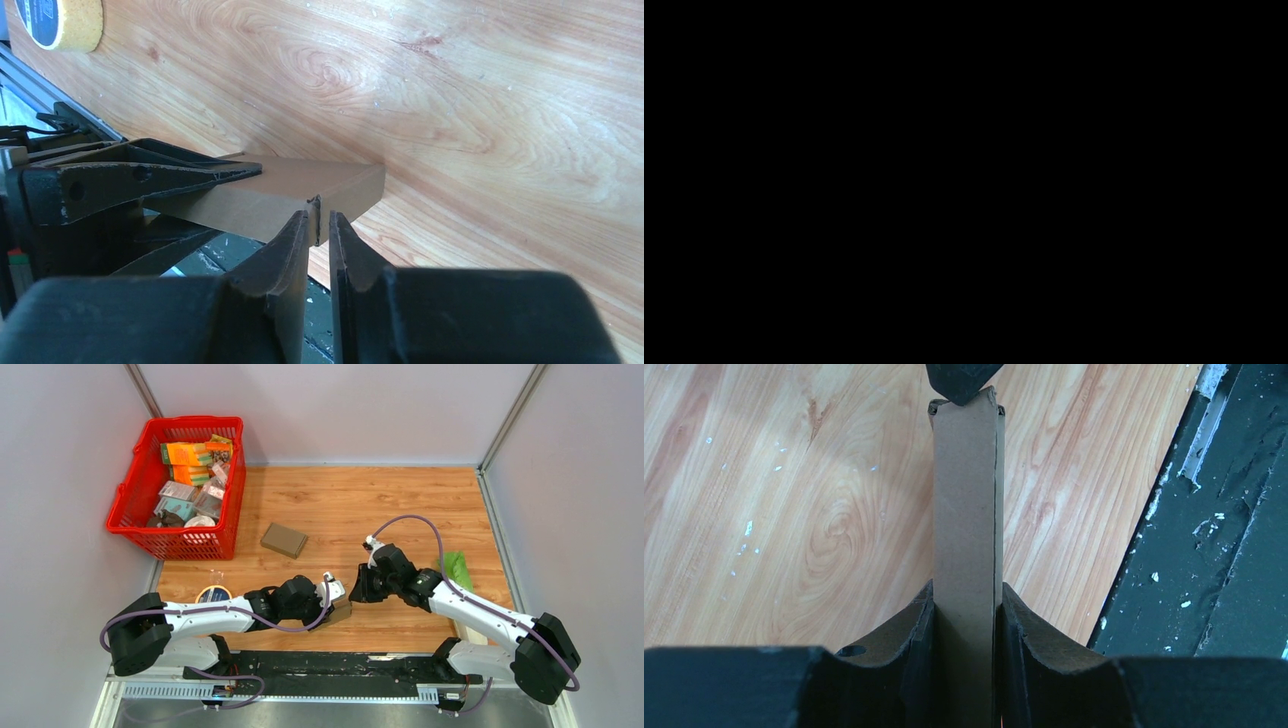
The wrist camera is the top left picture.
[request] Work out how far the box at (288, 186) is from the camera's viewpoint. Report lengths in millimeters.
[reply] 179mm
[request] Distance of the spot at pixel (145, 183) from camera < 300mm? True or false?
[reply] True
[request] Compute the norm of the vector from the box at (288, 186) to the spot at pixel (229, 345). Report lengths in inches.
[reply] 5.5in
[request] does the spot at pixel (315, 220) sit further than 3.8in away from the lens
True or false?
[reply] True
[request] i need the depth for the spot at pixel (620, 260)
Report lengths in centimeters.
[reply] 16.4cm
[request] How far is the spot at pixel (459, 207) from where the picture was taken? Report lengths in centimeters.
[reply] 20.1cm
